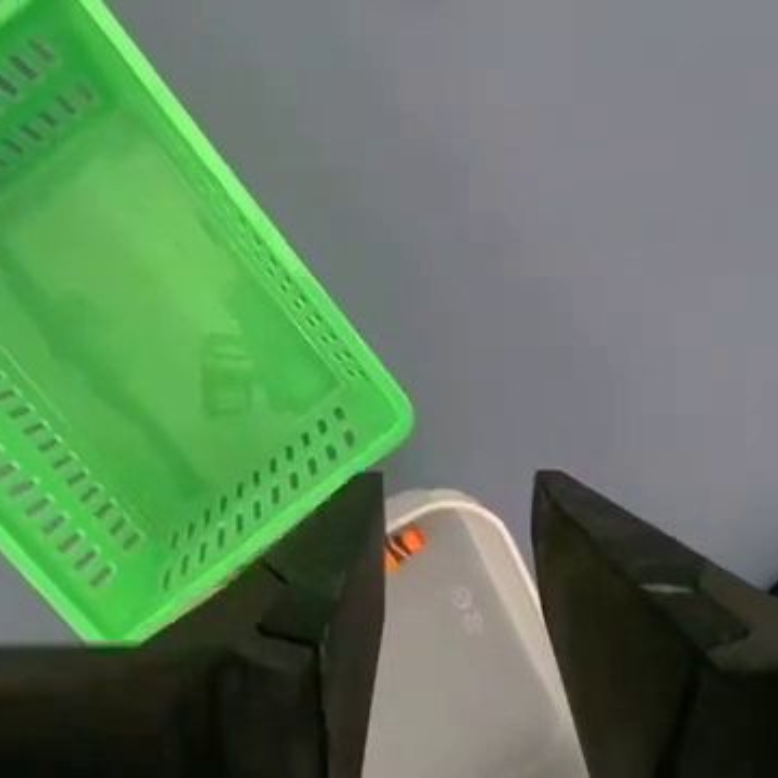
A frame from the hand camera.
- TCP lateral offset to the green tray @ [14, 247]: 5.5 in to the left
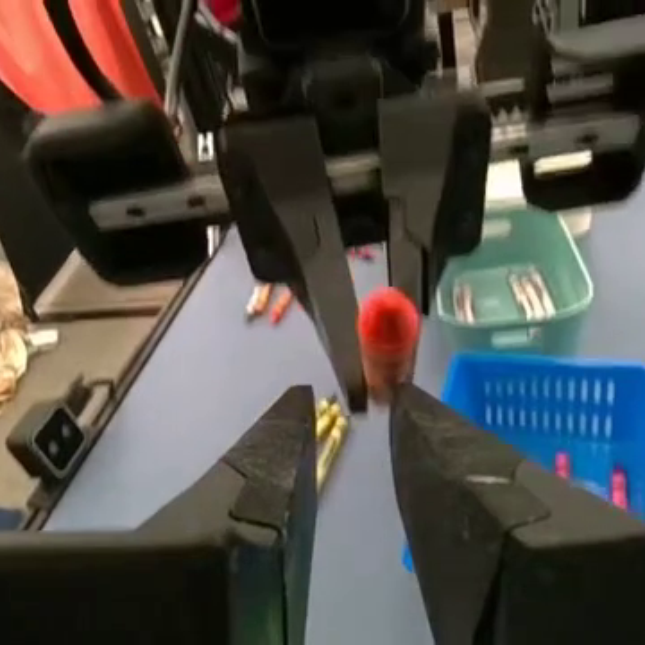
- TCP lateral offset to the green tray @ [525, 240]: 7.4 in to the right
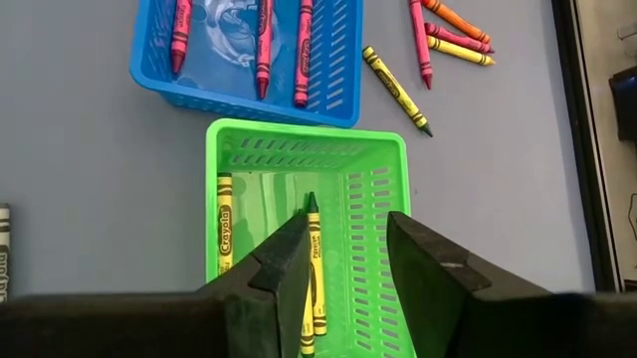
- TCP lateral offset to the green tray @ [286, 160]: 1.2 in to the left
